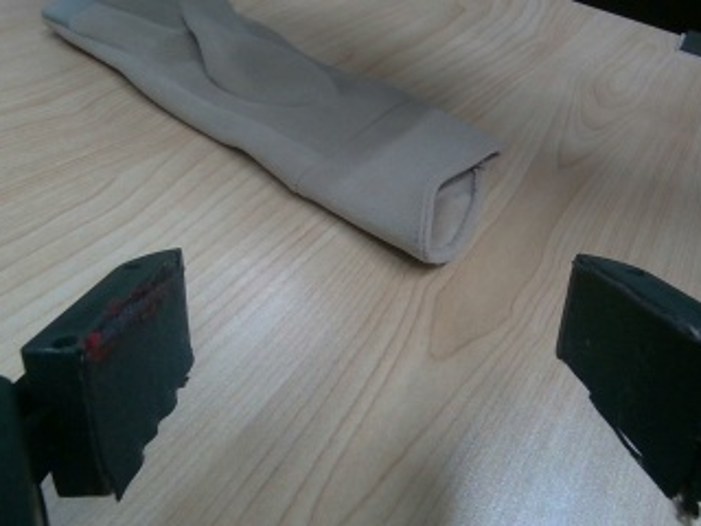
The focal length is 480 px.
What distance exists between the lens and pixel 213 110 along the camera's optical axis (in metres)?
0.20

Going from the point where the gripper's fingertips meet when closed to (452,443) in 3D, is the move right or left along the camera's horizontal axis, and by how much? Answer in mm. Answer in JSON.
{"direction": "right", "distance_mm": 21}

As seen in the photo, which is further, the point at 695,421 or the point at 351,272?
the point at 351,272

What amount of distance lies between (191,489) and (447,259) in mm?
107

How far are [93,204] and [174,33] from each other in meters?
0.11

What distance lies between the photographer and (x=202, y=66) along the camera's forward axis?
0.22 m

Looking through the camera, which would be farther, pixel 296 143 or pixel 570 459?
pixel 296 143

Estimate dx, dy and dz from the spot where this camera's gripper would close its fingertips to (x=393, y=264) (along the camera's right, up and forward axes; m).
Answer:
(0.010, 0.007, 0.050)

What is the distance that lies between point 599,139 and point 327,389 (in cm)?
19.7

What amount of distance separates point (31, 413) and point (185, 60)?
201mm

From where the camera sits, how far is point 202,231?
0.16m

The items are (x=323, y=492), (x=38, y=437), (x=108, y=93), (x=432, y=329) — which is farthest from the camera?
(x=108, y=93)

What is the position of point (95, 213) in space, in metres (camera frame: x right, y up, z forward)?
(-0.089, 0.017, 0.161)

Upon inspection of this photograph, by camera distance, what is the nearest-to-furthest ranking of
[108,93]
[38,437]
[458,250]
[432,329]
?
1. [38,437]
2. [432,329]
3. [458,250]
4. [108,93]

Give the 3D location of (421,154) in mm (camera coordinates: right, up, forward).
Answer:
(29, 44, 194)

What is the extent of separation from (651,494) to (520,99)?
0.20m

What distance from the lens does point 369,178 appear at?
0.18 metres

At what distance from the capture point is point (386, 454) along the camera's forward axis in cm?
12.0

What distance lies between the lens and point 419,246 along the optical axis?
158 millimetres

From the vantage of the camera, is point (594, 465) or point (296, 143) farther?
point (296, 143)

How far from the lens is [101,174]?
0.17m

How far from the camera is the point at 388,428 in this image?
0.12 meters

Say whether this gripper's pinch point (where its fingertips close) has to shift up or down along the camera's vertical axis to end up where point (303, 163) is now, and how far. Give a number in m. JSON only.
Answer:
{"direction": "up", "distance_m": 0.046}

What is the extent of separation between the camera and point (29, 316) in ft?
0.43

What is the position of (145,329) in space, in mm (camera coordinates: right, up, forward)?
(-34, -11, 77)

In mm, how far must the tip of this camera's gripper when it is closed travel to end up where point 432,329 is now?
42

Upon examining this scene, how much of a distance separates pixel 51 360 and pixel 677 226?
0.23 m
